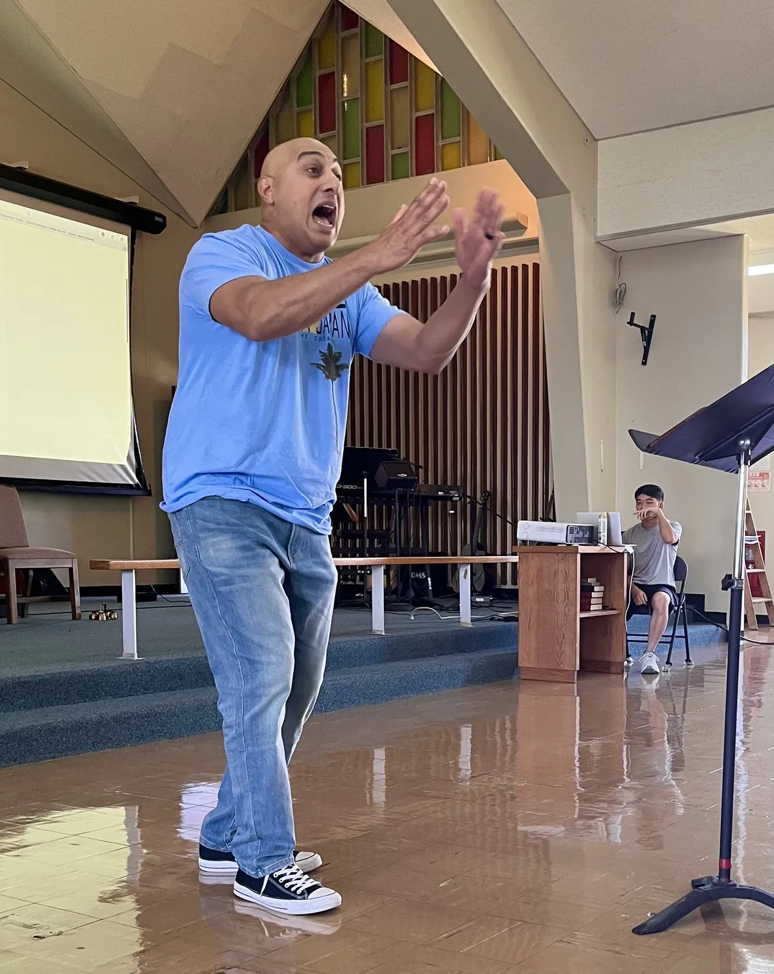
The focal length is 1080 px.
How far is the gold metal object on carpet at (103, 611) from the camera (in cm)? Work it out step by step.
Edges: (88, 617), (118, 614)
Actual size ≈ 19.0 cm
Size in the image = sqrt((118 - 88)^2 + (617 - 614)^2) = 30 px
Depth = focal length * actual size / size in the image = 1080 * 19.0 / 30 = 684.0 cm
